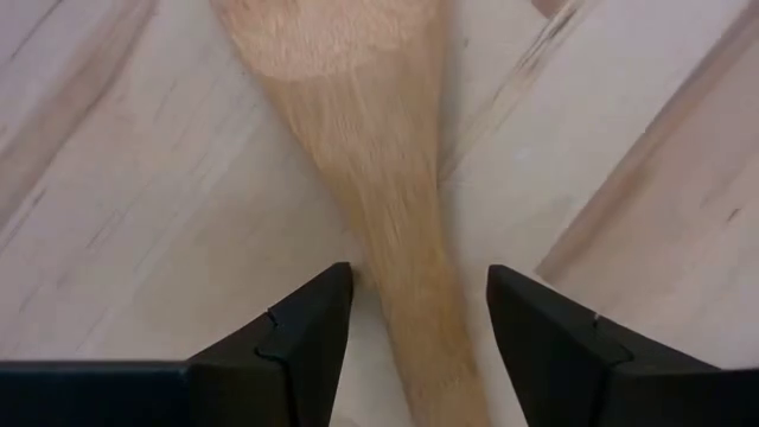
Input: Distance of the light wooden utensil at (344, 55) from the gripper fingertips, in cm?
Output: Approx. 6.5 cm.
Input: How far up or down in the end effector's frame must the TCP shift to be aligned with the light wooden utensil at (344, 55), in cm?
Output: 6.1 cm up.
